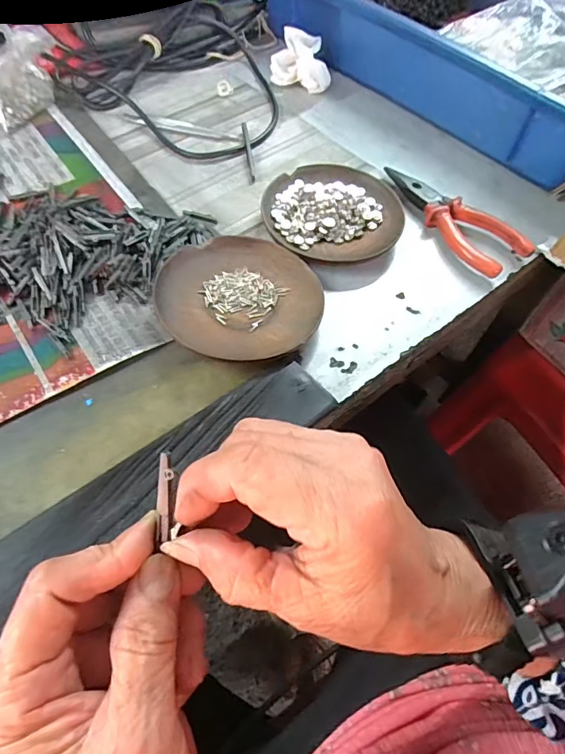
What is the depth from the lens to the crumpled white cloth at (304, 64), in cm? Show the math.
Edge pixels: (308, 33), (308, 93)
Actual size across the view ≈ 6.3 cm
Apparent size = 93 - 33 = 60 px
Focal length ≈ 460 px
Depth = focal length × actual size / apparent size = 460 × 6.3 / 60 = 48.3 cm
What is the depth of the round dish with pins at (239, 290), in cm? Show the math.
Edge pixels: (153, 298), (324, 298)
Actual size across the view ≈ 12.1 cm
Apparent size = 324 - 153 = 171 px
Depth = focal length × actual size / apparent size = 460 × 12.1 / 171 = 32.5 cm
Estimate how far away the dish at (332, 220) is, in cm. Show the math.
Edge pixels: (261, 214), (405, 214)
Actual size across the view ≈ 12.0 cm
Apparent size = 405 - 261 = 144 px
Depth = focal length × actual size / apparent size = 460 × 12.0 / 144 = 38.3 cm
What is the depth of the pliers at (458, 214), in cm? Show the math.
Edge pixels: (384, 167), (522, 258)
Actual size across the view ≈ 14.2 cm
Apparent size = √((522 - 384)² + (258 - 167)²) = 165 px
Depth = focal length × actual size / apparent size = 460 × 14.2 / 165 = 39.6 cm
